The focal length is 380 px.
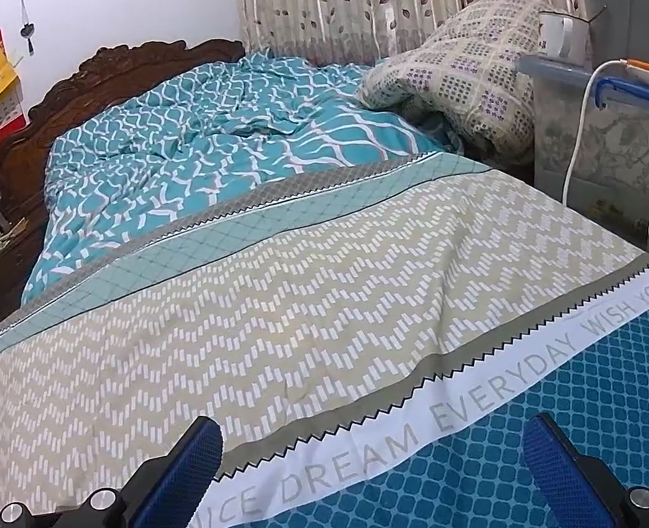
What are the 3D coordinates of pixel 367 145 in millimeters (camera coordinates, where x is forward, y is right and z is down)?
(720, 78, -234)

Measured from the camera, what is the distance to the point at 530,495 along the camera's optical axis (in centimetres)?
16.7

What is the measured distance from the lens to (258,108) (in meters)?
1.23

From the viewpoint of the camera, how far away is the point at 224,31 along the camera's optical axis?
2046 mm

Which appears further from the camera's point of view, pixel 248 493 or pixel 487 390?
pixel 487 390

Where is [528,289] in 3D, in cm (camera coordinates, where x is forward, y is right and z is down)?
(31.5, 18.7, 1.9)

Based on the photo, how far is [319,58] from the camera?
70.91 inches

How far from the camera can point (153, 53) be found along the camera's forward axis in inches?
71.10

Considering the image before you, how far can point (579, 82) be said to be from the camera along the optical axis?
43.9 cm

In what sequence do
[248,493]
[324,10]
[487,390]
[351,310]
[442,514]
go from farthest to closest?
[324,10], [351,310], [487,390], [248,493], [442,514]

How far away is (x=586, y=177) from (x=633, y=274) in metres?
0.31

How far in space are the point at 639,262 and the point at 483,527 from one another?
33.7 cm

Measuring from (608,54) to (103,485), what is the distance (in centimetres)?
86.8

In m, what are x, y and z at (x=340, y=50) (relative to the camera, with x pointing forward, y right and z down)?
(1.661, 0.044, -1.060)

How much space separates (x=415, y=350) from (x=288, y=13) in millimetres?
2152

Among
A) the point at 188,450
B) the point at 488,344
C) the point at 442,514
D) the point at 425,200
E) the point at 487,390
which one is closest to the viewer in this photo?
the point at 188,450

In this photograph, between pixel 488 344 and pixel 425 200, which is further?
pixel 425 200

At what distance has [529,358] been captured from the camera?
0.25 meters

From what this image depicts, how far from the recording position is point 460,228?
1.364ft

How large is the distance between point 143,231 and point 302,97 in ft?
2.51

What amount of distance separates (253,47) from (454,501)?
2566mm

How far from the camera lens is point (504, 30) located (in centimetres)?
65.9

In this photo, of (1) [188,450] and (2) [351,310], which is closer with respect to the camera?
(1) [188,450]
